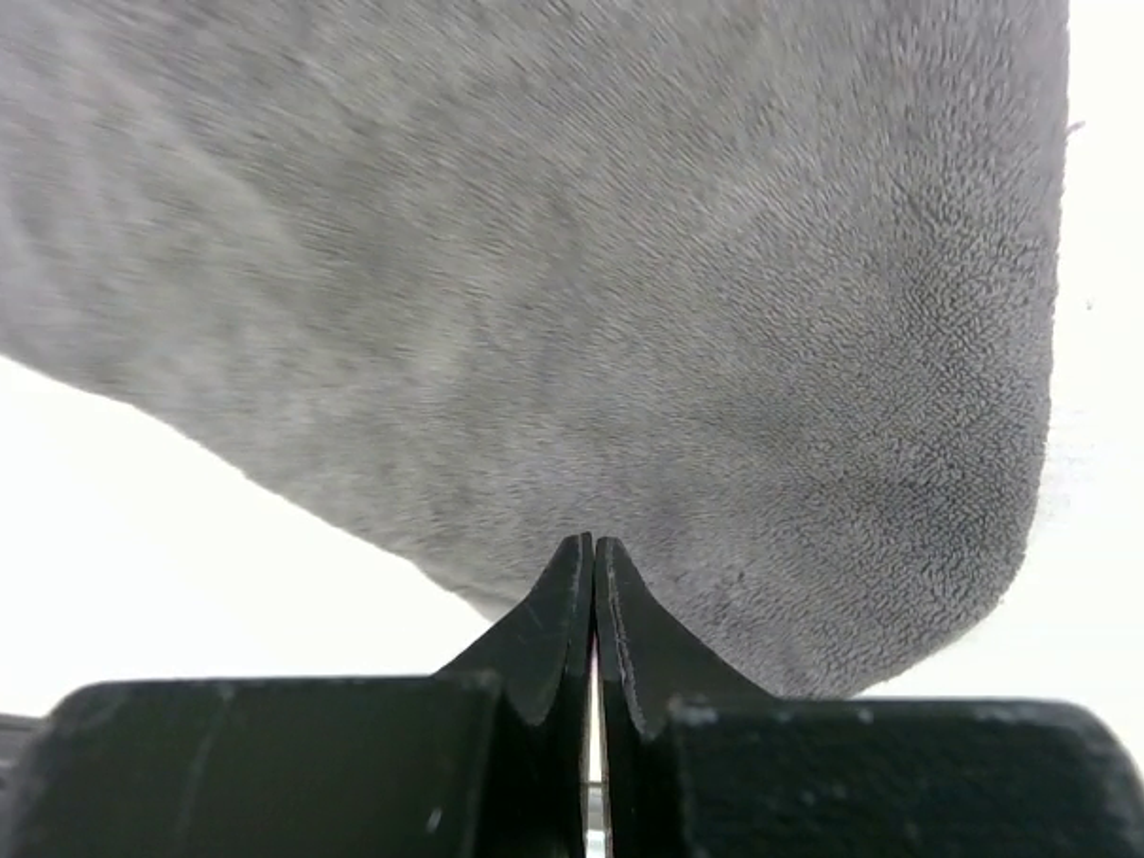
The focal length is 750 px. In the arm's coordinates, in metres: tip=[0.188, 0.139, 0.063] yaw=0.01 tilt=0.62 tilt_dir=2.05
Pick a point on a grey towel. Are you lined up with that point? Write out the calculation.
Grey towel: at (685, 278)
Where the gripper would land, going straight down: (663, 463)
Error right in the picture ≈ 0.004 m
Error up in the picture ≈ 0.050 m
Picture right, in the arm's axes = (cos(yaw), sin(yaw)) = (cos(0.01), sin(0.01)) = (1.000, 0.010)
Picture up, in the arm's axes = (-sin(yaw), cos(yaw)) = (-0.010, 1.000)
Move = error right · picture right + error up · picture up = 0.004 · (1.000, 0.010) + 0.050 · (-0.010, 1.000) = (0.004, 0.050) m
New position = tip + move = (0.188, 0.139) + (0.004, 0.050) = (0.192, 0.189) m
Length of the move = √(0.004² + 0.050²) = 0.050 m
Lined up (within 0.02 m)? 0.050 ≥ 0.02, so no
